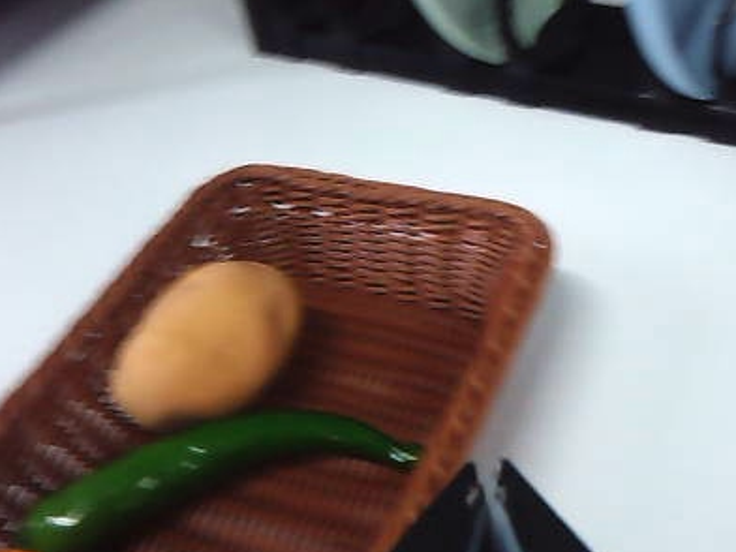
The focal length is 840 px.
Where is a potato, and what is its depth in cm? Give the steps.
Pixel: (213, 338)
Edges: (147, 426), (267, 265)
Apparent size = sqrt((267 - 147)^2 + (426 - 265)^2) = 201 px
Physical size ≈ 8.6 cm
Depth = focal length * physical size / apparent size = 840 * 8.6 / 201 = 35.9 cm
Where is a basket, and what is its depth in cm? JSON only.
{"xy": [421, 282], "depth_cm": 44.0}
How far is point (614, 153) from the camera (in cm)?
54.9
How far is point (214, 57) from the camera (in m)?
0.672
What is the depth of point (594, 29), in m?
0.618
